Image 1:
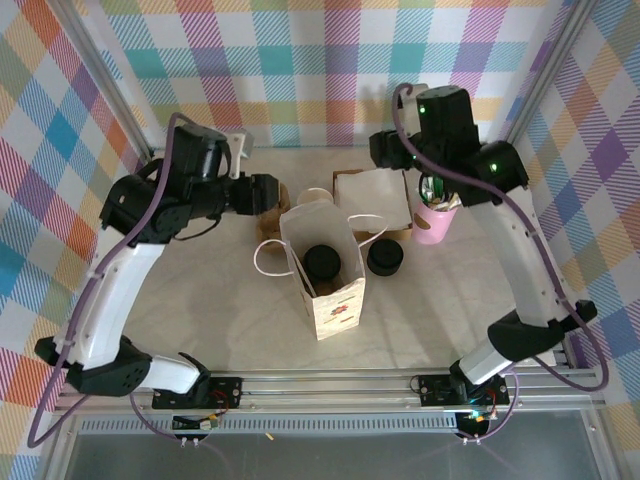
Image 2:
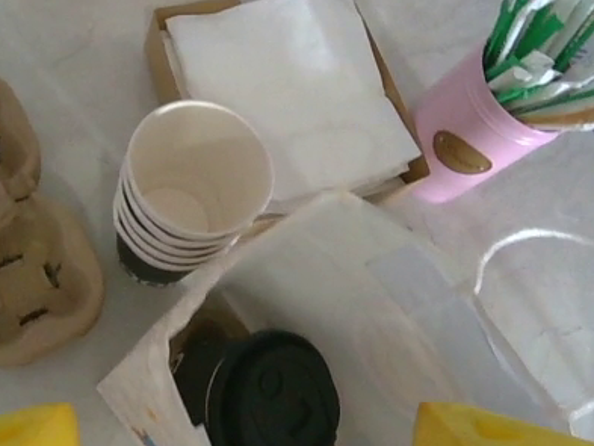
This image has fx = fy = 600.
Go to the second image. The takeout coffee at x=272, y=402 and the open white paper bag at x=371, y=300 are 8.3 centimetres apart.
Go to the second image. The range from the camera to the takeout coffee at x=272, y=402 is 34.4 centimetres.
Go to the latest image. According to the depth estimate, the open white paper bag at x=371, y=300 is 33.1 centimetres from the camera.
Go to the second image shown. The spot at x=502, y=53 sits 50.3 centimetres from the camera.
